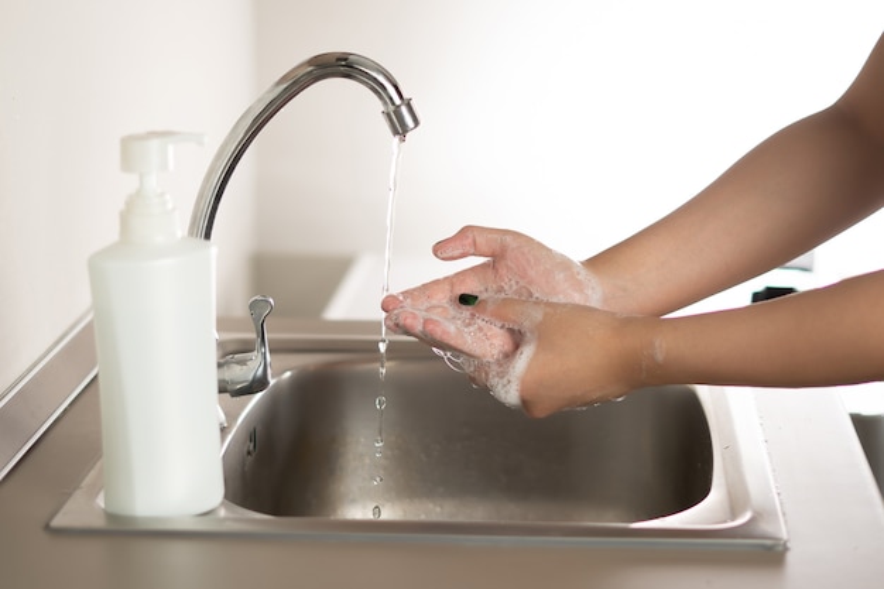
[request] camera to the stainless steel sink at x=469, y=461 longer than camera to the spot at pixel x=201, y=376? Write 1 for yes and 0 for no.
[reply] 1
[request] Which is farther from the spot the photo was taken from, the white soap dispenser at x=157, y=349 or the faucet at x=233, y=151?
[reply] The faucet
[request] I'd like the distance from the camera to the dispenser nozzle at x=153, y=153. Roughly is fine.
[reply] 1.1 m
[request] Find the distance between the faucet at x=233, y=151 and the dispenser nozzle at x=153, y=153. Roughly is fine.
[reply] 0.2 m
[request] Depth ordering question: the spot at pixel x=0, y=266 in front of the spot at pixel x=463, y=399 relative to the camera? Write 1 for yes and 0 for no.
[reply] 1
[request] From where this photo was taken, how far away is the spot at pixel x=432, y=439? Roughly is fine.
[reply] 1.5 m
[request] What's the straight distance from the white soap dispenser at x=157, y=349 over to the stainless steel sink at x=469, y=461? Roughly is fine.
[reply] 0.4 m
